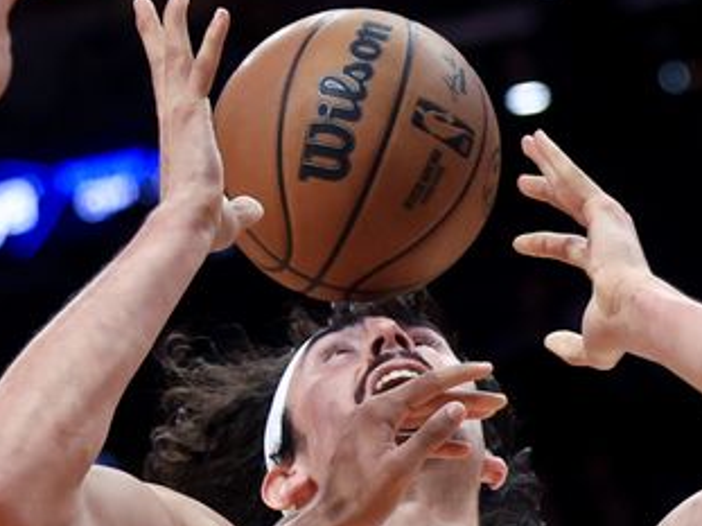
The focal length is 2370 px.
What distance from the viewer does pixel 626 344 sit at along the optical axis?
3674mm

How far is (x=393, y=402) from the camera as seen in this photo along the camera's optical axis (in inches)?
123

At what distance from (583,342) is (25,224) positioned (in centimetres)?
855

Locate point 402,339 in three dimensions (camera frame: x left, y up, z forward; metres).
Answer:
(-0.09, -0.13, 3.93)

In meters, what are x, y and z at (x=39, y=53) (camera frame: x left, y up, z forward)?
(1.70, 1.15, 12.92)

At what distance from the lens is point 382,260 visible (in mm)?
3857

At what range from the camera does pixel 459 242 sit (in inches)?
155

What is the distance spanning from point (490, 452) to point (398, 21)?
763 mm

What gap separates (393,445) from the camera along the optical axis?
3027 millimetres

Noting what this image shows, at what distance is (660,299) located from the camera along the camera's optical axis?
3.64m

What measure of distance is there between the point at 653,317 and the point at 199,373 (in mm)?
1036

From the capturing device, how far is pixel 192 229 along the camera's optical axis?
3.18m

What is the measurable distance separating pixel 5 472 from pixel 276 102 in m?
1.06

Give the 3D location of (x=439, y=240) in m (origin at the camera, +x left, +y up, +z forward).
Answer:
(-0.14, 0.04, 3.90)

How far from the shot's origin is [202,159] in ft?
10.7

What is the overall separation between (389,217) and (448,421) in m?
0.91

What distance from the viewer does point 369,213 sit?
12.6 ft

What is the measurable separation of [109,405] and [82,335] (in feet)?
0.33
